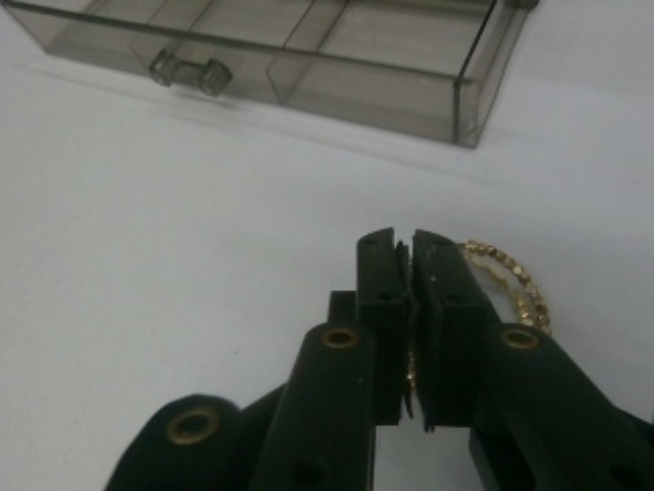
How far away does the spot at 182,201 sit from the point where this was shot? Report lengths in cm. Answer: 17.0 centimeters.
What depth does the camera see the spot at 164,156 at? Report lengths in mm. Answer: 185 millimeters.
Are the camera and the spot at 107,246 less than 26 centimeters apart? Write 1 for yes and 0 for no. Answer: 1
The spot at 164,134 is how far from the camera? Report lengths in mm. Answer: 191 millimeters.
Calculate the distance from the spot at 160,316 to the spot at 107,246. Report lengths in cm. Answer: 4.0 centimeters.
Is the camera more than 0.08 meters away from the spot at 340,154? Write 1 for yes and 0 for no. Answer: 1
